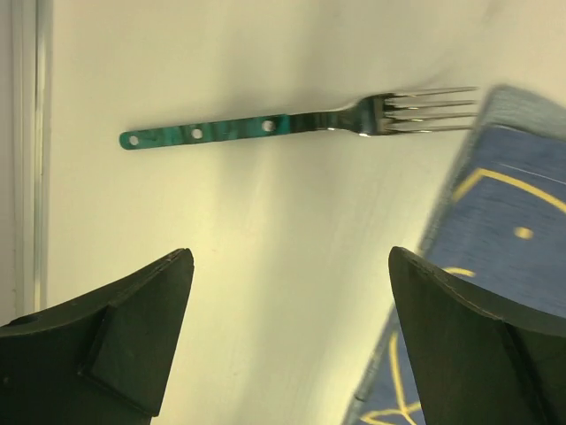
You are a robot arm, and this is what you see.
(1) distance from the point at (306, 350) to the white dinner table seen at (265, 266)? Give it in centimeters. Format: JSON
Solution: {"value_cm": 7.3}
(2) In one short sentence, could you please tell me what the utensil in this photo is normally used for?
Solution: It is normally used for picking up and eating food.
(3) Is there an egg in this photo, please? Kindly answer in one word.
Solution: No
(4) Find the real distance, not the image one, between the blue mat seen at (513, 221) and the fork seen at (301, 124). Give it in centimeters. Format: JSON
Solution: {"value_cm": 13.8}
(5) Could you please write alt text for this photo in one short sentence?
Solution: A fork with a green handle lies on a pale surface beside a blue cloth with yellow markings, with two dark gripper fingers in front.
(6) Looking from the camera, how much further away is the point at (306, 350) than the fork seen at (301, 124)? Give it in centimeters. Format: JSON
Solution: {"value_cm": 4.9}
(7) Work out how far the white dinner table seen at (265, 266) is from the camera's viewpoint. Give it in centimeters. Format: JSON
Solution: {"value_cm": 24.4}
